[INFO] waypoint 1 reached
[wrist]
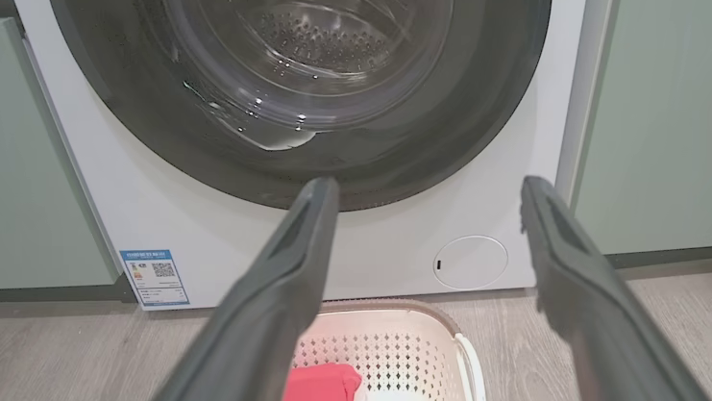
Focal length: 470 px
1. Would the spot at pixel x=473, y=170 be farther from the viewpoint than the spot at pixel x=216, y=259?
no
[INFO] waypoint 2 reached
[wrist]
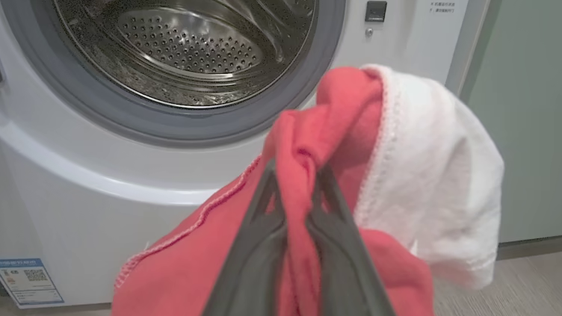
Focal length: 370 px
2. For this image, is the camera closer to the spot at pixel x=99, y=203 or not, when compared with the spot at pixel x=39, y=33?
no
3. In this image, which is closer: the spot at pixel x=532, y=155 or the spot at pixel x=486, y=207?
the spot at pixel x=486, y=207
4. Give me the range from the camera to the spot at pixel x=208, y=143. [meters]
0.473 meters
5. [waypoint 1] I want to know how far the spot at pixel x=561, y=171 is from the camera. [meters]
0.637 meters
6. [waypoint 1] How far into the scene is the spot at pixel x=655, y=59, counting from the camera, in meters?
0.503 meters
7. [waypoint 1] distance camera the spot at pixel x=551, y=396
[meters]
0.627 meters
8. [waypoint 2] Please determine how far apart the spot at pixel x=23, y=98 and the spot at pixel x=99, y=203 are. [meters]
0.154 meters
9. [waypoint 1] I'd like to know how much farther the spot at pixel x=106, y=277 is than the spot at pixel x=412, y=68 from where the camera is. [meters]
0.225 meters
